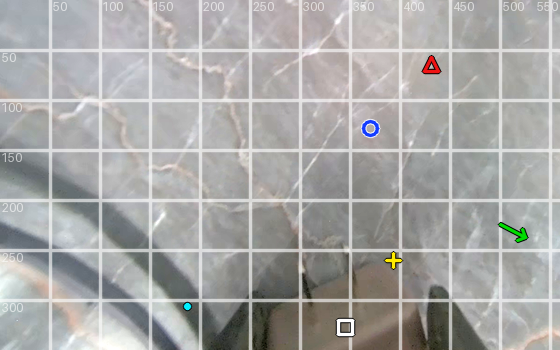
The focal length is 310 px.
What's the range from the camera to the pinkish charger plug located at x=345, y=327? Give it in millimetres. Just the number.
86
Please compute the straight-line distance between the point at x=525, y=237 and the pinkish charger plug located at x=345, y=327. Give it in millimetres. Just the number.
82
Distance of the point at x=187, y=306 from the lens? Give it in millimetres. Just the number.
102
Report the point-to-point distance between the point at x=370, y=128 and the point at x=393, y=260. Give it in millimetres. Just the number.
43
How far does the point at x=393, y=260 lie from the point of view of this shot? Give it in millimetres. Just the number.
106
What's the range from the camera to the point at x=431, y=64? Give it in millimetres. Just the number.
94
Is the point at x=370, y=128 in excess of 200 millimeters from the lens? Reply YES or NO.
NO
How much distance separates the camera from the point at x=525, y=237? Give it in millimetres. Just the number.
110
